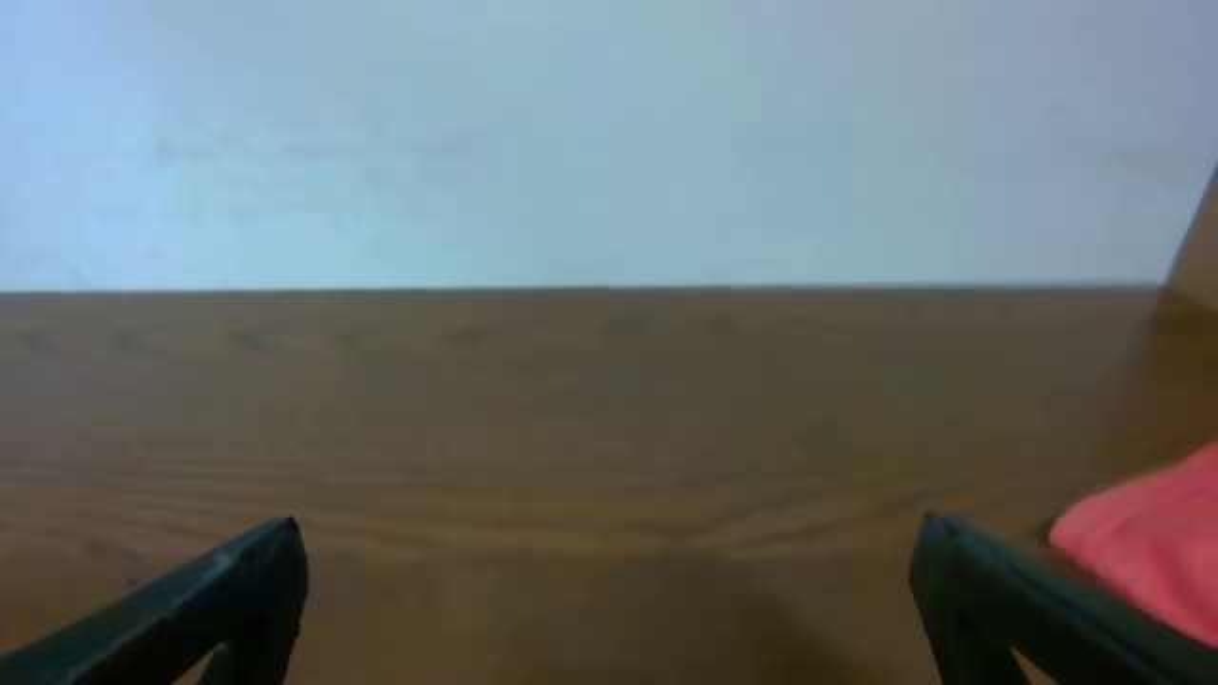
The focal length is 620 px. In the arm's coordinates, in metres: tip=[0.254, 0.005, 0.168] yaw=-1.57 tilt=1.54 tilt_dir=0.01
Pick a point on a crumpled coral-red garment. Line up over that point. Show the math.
Crumpled coral-red garment: pixel (1148, 537)
Spot straight below the gripper: below the image
Gap right in the image: about 0.270 m
Gap up in the image: about 0.168 m
Image right, in the arm's axes = (cos(yaw), sin(yaw)) = (cos(-1.57), sin(-1.57)) = (0.001, -1.000)
Image up, in the arm's axes = (-sin(yaw), cos(yaw)) = (1.000, 0.001)
Move = gap right * image right + gap up * image up = 0.270 * (0.001, -1.000) + 0.168 * (1.000, 0.001) = (0.168, -0.270) m
Goal = tip + move = (0.254, 0.005) + (0.168, -0.270) = (0.422, -0.265) m
Distance to move = sqrt(0.168^2 + (-0.270)^2) = 0.318 m
Lined up to begin with (within 0.02 m)? 0.318 >= 0.02, so no
